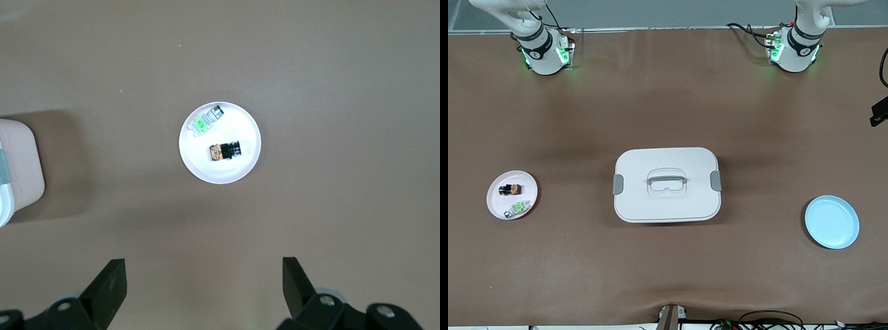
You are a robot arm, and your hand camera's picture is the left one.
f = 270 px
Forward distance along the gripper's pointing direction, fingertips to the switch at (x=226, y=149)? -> That'd be 44.4 centimeters.
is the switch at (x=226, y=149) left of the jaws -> no
